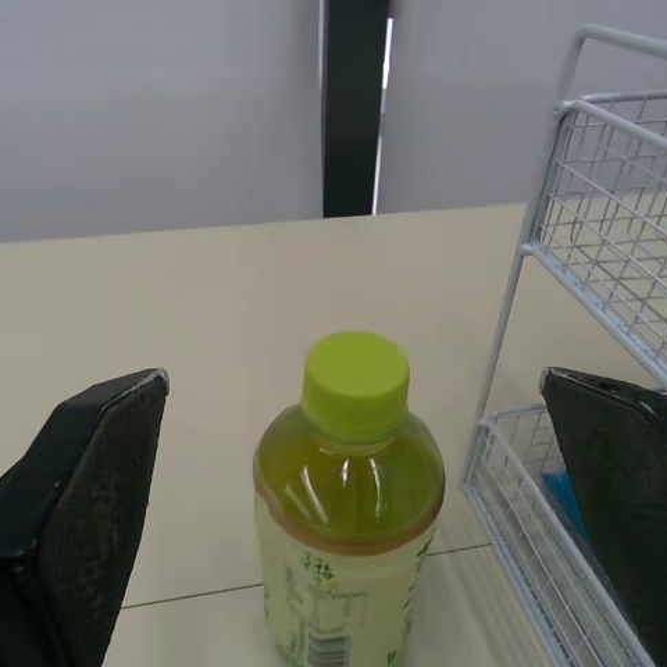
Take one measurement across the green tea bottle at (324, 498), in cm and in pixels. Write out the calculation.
True span ≈ 6.0 cm
Endpoints: (256, 498), (443, 498)
Apparent span = 443 − 256 = 187 px
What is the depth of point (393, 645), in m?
0.209
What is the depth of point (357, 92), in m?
0.657
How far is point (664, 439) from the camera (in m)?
0.069
